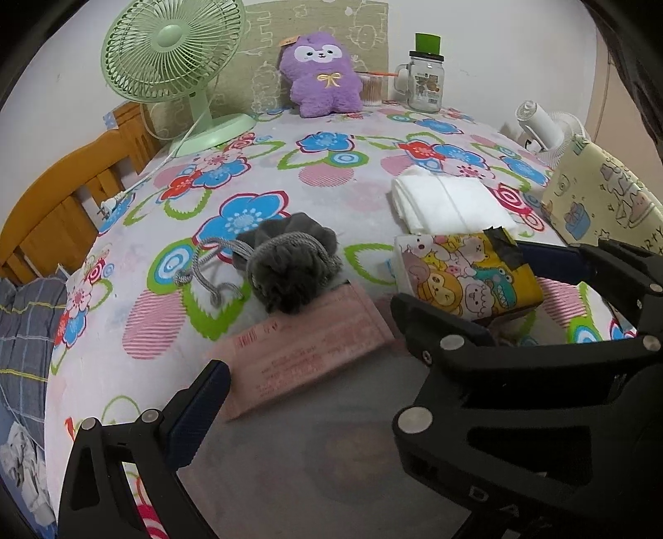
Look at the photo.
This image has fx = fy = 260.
[INFO] range the grey drawstring pouch at [286, 265] to the pink packet at [307, 357]: 4.3 cm
[INFO] range the spot at [343, 395] to the spot at [358, 508]: 5.4 cm
[INFO] range the spot at [197, 167] to the spot at [370, 399]: 34.2 cm
[INFO] range the spot at [378, 397] to the spot at [357, 491]: 4.5 cm
[INFO] depth difference (the spot at [197, 167] farther than the pink packet at [307, 357]): 16.8 cm
